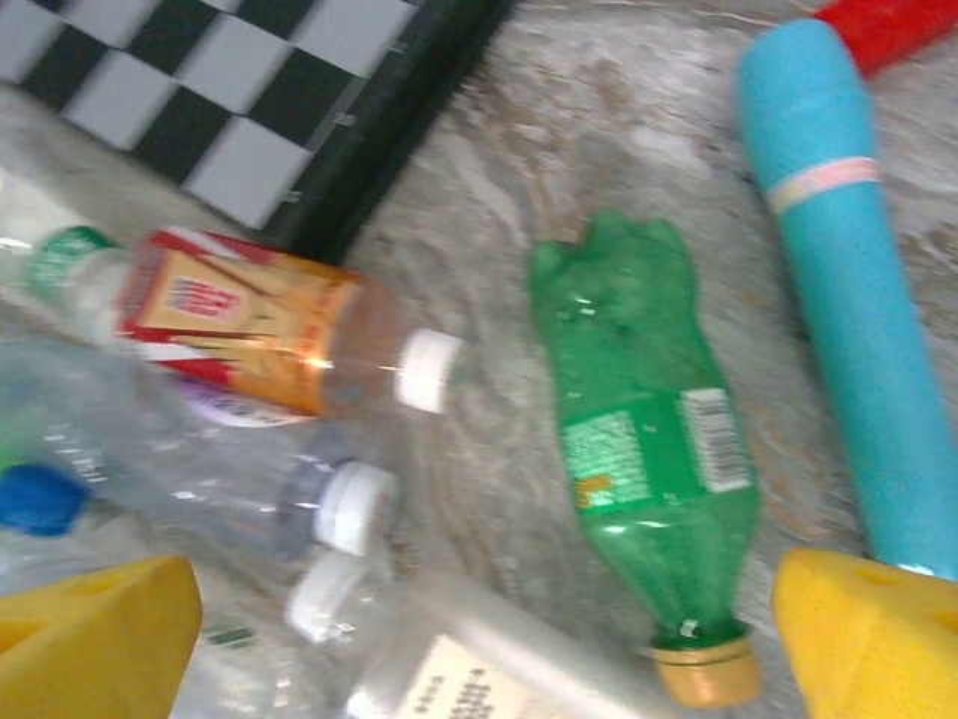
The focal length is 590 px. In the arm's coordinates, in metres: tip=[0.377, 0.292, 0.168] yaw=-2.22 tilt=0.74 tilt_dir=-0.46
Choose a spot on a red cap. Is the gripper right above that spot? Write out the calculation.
Red cap: at (886, 27)
Spot straight below the gripper: (549, 549)
Gap right in the image ≈ 0.147 m
Gap up in the image ≈ 0.201 m
Image right, in the arm's axes = (cos(yaw), sin(yaw)) = (cos(-2.22), sin(-2.22)) = (-0.605, -0.797)
Image up, in the arm's axes = (-sin(yaw), cos(yaw)) = (0.797, -0.605)
Move = gap right × image right + gap up × image up = 0.147 × (-0.605, -0.797) + 0.201 × (0.797, -0.605) = (0.071, -0.239) m
Target = tip + move = (0.377, 0.292) + (0.071, -0.239) = (0.448, 0.053) m
Length of the move = √(0.071² + (-0.239)²) = 0.249 m
Lined up (within 0.02 m)? 0.249 ≥ 0.02, so no
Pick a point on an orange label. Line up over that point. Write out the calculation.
Orange label: at (249, 322)
Spot straight below the gripper: (549, 549)
Gap right in the image ≈ -0.100 m
Gap up in the image ≈ 0.081 m
Image right, in the arm's axes = (cos(yaw), sin(yaw)) = (cos(-2.22), sin(-2.22)) = (-0.605, -0.797)
Image up, in the arm's axes = (-sin(yaw), cos(yaw)) = (0.797, -0.605)
Move = gap right × image right + gap up × image up = -0.100 × (-0.605, -0.797) + 0.081 × (0.797, -0.605) = (0.125, 0.031) m
Target = tip + move = (0.377, 0.292) + (0.125, 0.031) = (0.502, 0.323) m
Length of the move = √(0.125² + 0.031²) = 0.129 m
Lined up already (within 0.02 m)? 0.129 ≥ 0.02, so no
